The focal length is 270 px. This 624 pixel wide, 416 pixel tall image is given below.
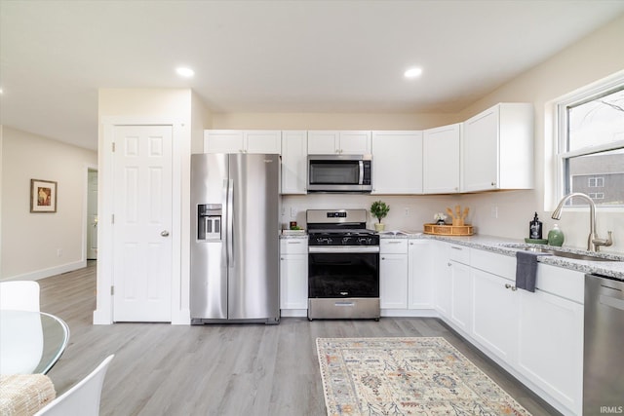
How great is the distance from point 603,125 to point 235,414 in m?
3.26

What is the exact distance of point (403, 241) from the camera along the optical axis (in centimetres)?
308

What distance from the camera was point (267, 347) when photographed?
244 centimetres

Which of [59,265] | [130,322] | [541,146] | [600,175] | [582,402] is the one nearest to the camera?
[582,402]

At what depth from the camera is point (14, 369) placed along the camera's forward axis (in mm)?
1066

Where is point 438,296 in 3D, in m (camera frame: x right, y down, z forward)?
(1.37, 0.96, 2.97)

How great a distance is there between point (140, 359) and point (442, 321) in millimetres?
2907

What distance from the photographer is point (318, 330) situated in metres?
2.78

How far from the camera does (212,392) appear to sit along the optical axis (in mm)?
1839

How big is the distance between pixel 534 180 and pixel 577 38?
1.11 metres

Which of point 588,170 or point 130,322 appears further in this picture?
point 130,322

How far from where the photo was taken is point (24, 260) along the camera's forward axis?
4496mm

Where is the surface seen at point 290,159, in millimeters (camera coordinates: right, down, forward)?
(-269, -598, 3354)

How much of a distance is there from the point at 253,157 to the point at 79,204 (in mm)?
4929

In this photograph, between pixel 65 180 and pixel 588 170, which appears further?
pixel 65 180

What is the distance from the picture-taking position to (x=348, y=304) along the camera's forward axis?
9.86ft

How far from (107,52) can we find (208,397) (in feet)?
9.07

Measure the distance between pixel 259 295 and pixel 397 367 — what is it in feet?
4.86

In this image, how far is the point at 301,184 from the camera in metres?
3.36

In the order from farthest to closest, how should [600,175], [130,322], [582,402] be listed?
[130,322]
[600,175]
[582,402]

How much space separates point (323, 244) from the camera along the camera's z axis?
303 cm

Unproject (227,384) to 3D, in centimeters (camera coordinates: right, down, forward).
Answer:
(-59, 124, 192)
